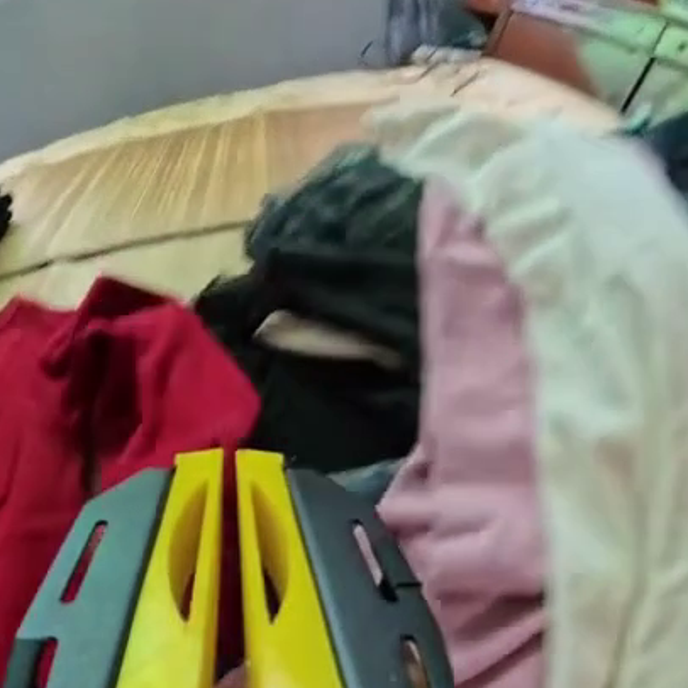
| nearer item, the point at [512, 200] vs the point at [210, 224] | the point at [512, 200] |
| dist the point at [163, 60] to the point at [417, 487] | 233.1 cm |
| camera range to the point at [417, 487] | 34.9 cm |
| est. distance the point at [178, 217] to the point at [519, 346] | 68.0 cm |
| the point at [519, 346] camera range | 43.0 cm |
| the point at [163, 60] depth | 196.5 cm |
